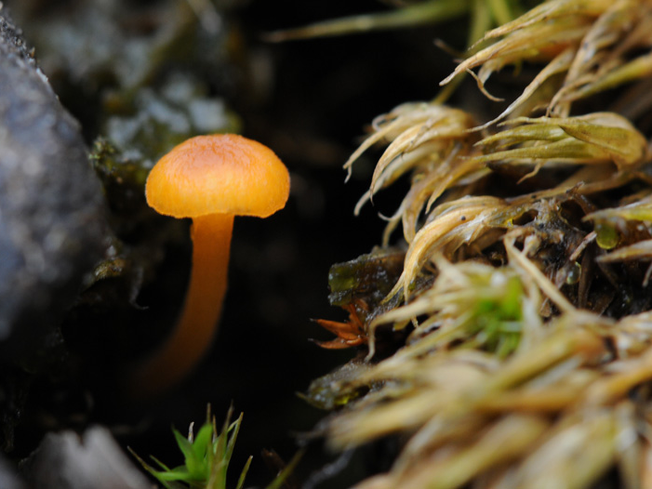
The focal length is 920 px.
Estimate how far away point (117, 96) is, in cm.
8.3
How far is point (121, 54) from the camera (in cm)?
8.8
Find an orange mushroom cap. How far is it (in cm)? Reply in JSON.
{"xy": [219, 178], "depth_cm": 5.9}
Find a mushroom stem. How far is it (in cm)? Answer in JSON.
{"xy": [192, 309], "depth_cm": 7.0}
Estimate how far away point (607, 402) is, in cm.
4.8
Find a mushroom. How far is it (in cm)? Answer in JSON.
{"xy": [212, 212], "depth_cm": 5.9}
